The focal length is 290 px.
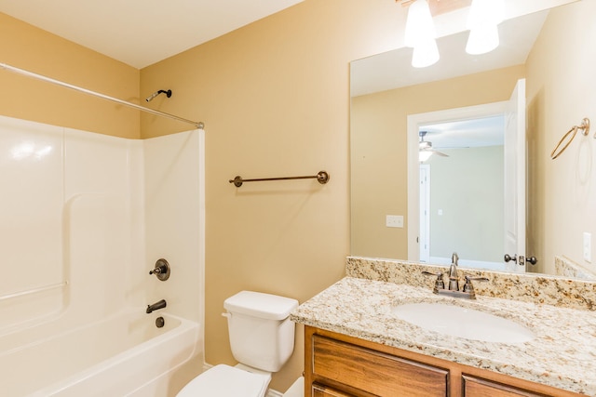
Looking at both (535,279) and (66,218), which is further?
(66,218)

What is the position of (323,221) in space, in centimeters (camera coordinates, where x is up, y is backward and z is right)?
(-13, -160, 14)

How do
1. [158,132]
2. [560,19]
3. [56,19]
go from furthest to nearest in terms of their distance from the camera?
[158,132] > [56,19] > [560,19]

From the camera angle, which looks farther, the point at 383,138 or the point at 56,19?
the point at 56,19

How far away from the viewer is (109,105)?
2328mm

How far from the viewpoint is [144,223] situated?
7.84 feet

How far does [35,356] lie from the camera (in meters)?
1.73

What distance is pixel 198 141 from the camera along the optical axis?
80.5 inches

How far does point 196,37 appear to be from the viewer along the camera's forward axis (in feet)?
6.64

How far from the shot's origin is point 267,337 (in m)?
1.54

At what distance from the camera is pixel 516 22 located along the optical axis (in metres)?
1.19

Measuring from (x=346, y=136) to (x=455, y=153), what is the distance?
53 centimetres

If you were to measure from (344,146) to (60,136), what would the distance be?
6.36 ft

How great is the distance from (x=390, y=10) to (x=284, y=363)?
1.95 metres

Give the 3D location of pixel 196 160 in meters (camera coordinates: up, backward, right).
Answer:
(0.27, -2.06, -0.72)

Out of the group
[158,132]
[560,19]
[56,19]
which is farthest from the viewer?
[158,132]

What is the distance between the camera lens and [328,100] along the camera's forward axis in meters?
1.59

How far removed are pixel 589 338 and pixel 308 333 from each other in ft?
2.71

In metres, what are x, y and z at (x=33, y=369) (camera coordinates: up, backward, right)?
(-1.00, -1.70, -1.55)

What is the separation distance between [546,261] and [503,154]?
0.46 m

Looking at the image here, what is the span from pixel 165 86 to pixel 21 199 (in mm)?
1236

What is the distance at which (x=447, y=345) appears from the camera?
0.80m

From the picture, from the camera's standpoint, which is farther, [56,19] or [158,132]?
[158,132]
